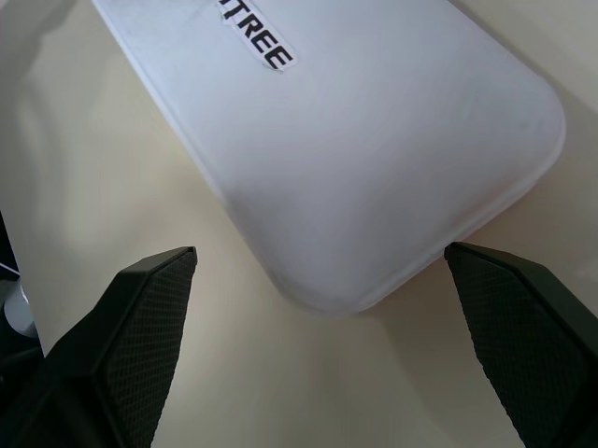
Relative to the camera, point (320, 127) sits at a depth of 11cm.
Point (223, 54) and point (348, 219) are 8cm apart.
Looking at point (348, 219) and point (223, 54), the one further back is point (223, 54).
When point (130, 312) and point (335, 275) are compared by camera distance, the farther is point (335, 275).
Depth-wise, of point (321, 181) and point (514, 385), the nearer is point (514, 385).
